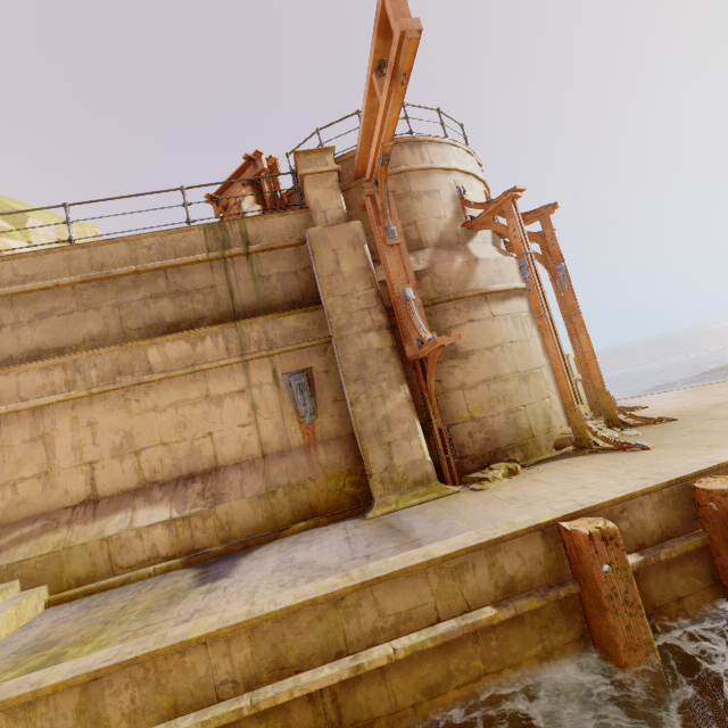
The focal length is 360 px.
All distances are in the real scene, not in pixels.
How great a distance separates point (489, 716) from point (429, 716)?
0.63m

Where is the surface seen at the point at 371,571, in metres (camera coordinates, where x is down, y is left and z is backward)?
(2.16, -0.08, -3.78)

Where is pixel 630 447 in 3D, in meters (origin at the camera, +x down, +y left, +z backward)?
(1.33, -4.25, -5.80)

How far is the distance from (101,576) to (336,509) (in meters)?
3.64

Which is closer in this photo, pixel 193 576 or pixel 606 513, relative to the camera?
pixel 606 513

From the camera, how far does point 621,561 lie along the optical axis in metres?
3.63

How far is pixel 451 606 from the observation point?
380 centimetres

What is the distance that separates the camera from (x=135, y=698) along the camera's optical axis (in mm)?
3336

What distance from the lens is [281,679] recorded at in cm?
350

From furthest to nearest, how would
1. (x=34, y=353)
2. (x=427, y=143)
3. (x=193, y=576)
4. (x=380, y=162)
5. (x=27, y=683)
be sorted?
(x=427, y=143) > (x=34, y=353) > (x=380, y=162) > (x=193, y=576) > (x=27, y=683)

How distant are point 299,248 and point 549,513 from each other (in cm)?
615

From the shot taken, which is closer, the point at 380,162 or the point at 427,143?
the point at 380,162

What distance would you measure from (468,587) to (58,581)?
595 centimetres

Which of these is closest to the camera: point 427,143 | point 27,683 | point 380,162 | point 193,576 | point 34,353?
point 27,683

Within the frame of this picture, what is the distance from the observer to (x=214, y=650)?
3471mm

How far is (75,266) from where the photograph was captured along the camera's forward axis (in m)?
6.73

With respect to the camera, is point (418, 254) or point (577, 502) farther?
point (418, 254)

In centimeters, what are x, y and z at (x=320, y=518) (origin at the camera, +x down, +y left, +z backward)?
(252, 72, -595)

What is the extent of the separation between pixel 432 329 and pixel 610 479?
3588 millimetres

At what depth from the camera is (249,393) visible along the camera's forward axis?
21.6 feet

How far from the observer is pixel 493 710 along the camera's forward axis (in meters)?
3.70

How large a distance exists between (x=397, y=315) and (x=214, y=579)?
495cm

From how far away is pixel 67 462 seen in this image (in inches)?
239
